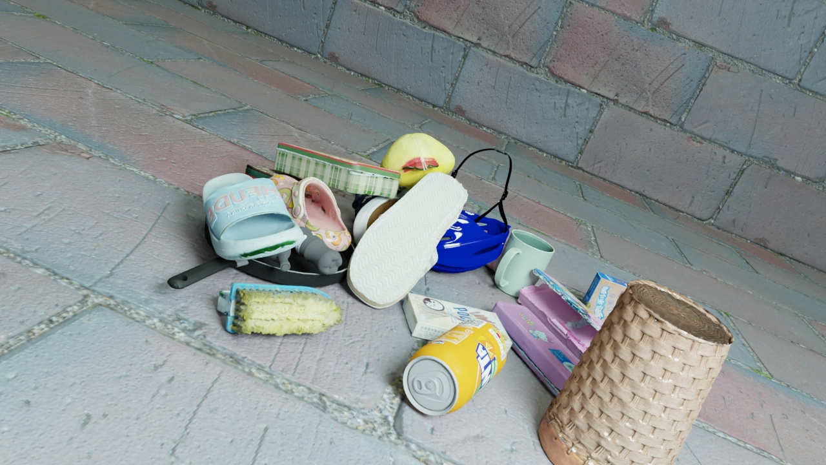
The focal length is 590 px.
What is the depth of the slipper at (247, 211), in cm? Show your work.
Edge pixels: (207, 225), (299, 226)
Physical size across the line of sight ~ 12.1 cm
Apparent size = sqrt((299 - 207)**2 + (226 - 225)**2) = 92 px
Distance from the camera = focal length * physical size / apparent size = 590 * 12.1 / 92 = 77.6 cm
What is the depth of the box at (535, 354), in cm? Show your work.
Edge pixels: (495, 304), (567, 378)
Physical size across the line of sight ~ 15.3 cm
Apparent size = sqrt((567 - 495)**2 + (378 - 304)**2) = 103 px
Distance from the camera = focal length * physical size / apparent size = 590 * 15.3 / 103 = 87.6 cm
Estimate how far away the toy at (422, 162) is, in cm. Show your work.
Edge pixels: (400, 187), (444, 144)
Physical size across the line of sight ~ 11.0 cm
Apparent size = sqrt((444 - 400)**2 + (187 - 144)**2) = 62 px
Distance from the camera = focal length * physical size / apparent size = 590 * 11.0 / 62 = 104.7 cm
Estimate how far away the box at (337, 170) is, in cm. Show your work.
Edge pixels: (276, 156), (398, 188)
Physical size across the line of sight ~ 21.1 cm
Apparent size = sqrt((398 - 276)**2 + (188 - 156)**2) = 126 px
Distance from the camera = focal length * physical size / apparent size = 590 * 21.1 / 126 = 98.8 cm
